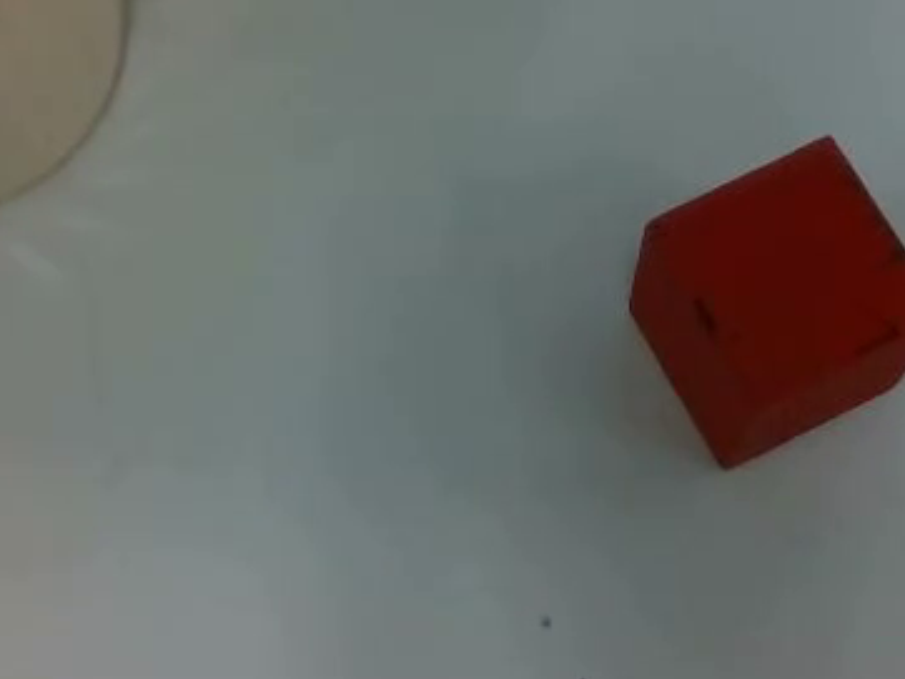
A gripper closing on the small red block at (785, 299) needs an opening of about 6.7 centimetres.
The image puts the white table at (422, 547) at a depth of 37.4 centimetres.
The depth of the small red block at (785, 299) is 33.7 centimetres.
